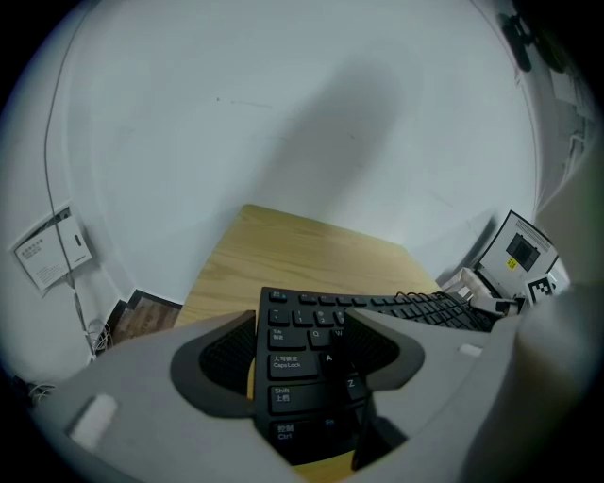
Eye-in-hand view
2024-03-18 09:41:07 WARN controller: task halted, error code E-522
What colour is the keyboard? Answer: Black
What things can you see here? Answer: A keyboard, a wooden tabletop, gripper fingers, a wall, some cables and a few boxes or printed panels.
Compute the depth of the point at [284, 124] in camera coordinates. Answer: 24.8 centimeters.
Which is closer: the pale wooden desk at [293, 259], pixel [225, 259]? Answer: Pixel [225, 259].
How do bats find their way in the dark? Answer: Many bats use echolocation, making calls and listening for the echoes.
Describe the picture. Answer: A wide-angle view past two gripper fingers shows a keyboard lying on a wooden surface against a plain wall, with cables and other items at the sides.
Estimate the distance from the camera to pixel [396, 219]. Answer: 41.4 centimeters.
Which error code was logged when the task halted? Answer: E-522
